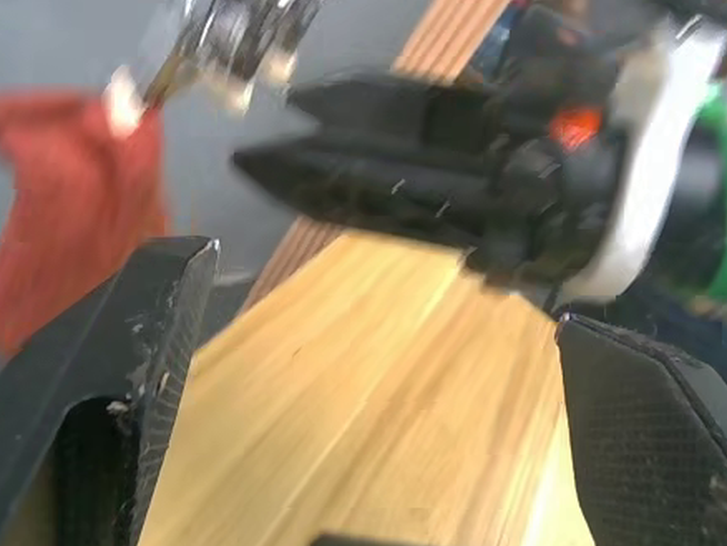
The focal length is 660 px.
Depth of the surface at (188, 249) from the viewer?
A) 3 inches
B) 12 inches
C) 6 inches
A)
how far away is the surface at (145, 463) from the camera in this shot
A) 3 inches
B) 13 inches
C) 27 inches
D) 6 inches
A)
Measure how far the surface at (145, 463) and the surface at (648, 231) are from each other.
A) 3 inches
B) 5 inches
B)
